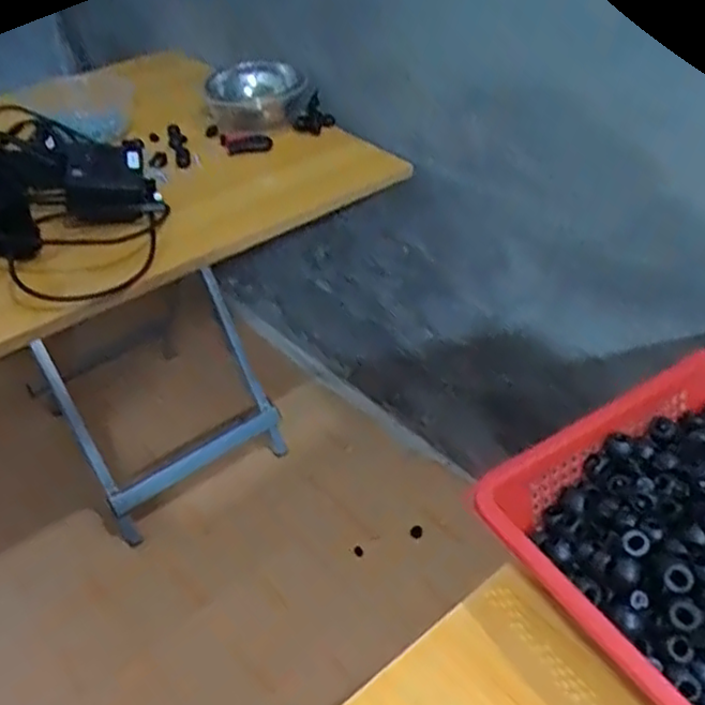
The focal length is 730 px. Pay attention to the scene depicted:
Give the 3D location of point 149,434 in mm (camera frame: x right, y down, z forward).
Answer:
(-402, 162, 1454)

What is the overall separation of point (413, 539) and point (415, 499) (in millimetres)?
58

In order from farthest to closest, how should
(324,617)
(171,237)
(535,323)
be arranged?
(324,617) > (535,323) > (171,237)

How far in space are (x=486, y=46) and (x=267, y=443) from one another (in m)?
0.664

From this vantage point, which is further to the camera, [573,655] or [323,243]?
[323,243]

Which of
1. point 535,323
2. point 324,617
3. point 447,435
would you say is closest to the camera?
point 535,323

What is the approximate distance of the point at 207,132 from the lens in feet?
3.452

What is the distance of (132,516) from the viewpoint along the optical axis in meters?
1.069

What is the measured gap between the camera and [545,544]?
1.396ft

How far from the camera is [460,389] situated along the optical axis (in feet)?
3.568

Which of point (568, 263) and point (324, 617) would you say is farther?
point (324, 617)

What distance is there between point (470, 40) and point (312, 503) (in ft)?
2.178

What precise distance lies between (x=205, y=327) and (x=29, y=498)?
0.425 m

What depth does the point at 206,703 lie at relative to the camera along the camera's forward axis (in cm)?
90.9

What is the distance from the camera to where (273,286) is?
141.2cm

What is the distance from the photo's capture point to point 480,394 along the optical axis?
3.408 ft

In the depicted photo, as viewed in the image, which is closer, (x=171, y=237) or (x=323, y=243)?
(x=171, y=237)

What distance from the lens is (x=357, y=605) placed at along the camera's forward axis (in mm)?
1016

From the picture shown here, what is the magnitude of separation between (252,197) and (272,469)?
0.456 metres

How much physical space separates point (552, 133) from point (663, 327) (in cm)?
23.5

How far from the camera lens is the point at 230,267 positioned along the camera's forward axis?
1457 mm

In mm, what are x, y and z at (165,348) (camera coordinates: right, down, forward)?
(-350, -7, 1376)

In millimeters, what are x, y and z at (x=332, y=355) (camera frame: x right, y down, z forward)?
(-38, 5, 1425)
